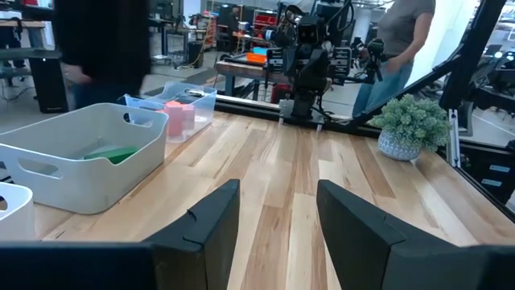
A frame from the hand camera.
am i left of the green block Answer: nope
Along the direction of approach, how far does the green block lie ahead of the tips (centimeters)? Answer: 28.0 cm
